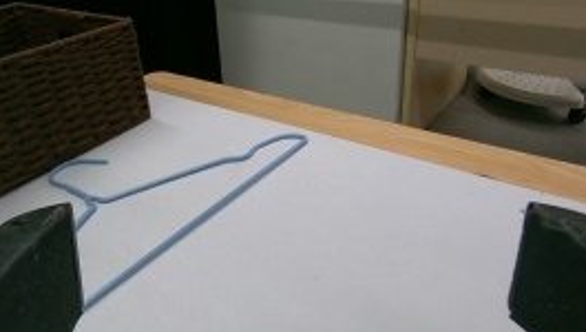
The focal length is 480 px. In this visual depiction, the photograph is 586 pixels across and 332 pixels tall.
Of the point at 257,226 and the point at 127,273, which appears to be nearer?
the point at 127,273

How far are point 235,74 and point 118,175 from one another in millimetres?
1442

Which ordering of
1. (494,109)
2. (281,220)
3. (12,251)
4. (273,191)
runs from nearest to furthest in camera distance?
(12,251)
(281,220)
(273,191)
(494,109)

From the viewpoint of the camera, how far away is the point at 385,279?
0.33 meters

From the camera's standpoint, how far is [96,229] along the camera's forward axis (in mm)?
394

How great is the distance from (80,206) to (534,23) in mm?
1244

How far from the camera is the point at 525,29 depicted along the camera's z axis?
4.296 feet

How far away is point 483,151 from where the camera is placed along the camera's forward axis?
19.82 inches

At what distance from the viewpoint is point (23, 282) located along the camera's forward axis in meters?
0.07

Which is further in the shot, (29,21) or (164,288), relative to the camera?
(29,21)

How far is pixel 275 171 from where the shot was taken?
46.1cm

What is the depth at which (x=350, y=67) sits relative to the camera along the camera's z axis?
5.265 feet

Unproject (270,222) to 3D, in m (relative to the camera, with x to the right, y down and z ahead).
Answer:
(-0.019, 0.046, 0.391)

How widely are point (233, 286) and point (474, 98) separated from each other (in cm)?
178.2

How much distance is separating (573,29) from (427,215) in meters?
1.10

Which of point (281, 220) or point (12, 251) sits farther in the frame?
point (281, 220)

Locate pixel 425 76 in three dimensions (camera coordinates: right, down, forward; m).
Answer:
(0.422, -0.287, 1.607)

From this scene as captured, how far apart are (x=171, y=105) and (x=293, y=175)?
0.24 meters

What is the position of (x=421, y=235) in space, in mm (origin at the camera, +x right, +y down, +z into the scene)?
(96, 53, 370)

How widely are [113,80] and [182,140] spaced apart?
0.10 m

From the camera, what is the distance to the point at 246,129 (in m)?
0.54

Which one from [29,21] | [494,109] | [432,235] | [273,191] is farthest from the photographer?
[494,109]

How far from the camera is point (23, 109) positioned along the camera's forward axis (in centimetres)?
44.3
